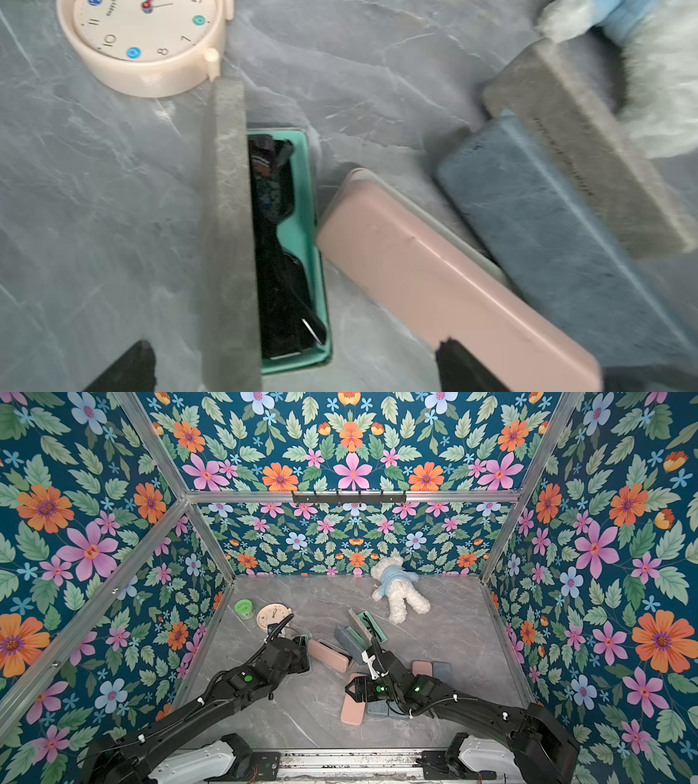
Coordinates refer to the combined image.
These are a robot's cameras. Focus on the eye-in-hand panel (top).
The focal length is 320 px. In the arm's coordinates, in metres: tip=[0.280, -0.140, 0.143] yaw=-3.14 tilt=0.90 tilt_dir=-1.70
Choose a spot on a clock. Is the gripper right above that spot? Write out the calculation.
Clock: at (146, 18)
Spot straight below the gripper: (273, 339)
Error right in the picture ≈ -0.112 m
Error up in the picture ≈ 0.218 m
Picture right, in the arm's axes = (cos(yaw), sin(yaw)) = (cos(-3.14), sin(-3.14)) = (-1.000, -0.002)
Picture up, in the arm's axes = (-sin(yaw), cos(yaw)) = (0.002, -1.000)
Move = error right × picture right + error up × picture up = -0.112 × (-1.000, -0.002) + 0.218 × (0.002, -1.000) = (0.112, -0.218) m
Goal = tip + move = (0.280, -0.140) + (0.112, -0.218) = (0.392, -0.358) m
Length of the move = √(0.112² + (-0.218)²) = 0.245 m
Lined up (within 0.02 m)? 0.245 ≥ 0.02, so no
